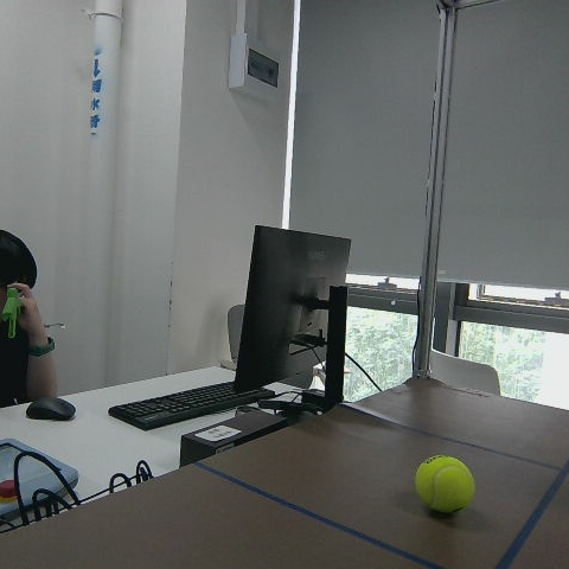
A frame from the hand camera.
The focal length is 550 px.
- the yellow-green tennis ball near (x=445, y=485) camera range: 26.4 in
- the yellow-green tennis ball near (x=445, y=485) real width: 2.8 in
